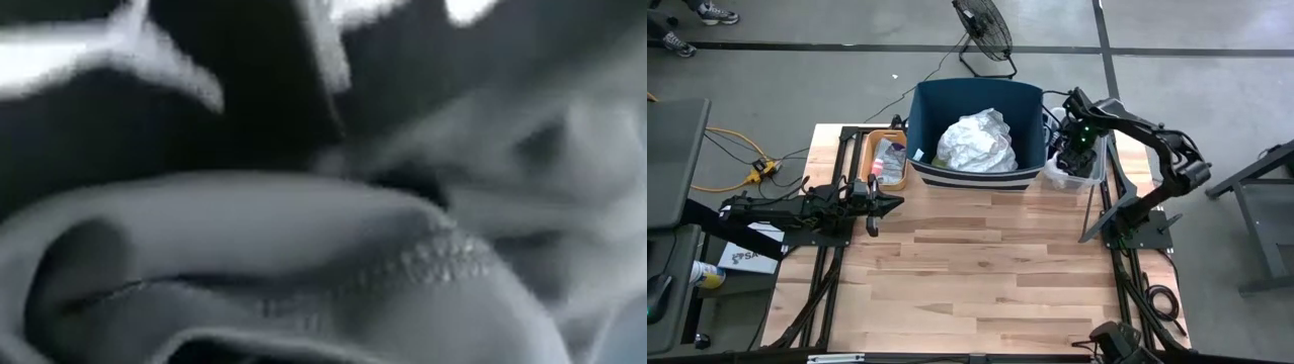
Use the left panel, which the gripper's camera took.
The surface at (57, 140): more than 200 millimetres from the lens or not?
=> no
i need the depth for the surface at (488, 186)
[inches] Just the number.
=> 6.1
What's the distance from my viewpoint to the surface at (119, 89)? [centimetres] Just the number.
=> 12.2
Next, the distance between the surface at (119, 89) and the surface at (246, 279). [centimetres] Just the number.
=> 4.1
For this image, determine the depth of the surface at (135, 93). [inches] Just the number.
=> 4.9
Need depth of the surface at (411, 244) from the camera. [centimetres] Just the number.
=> 11.2
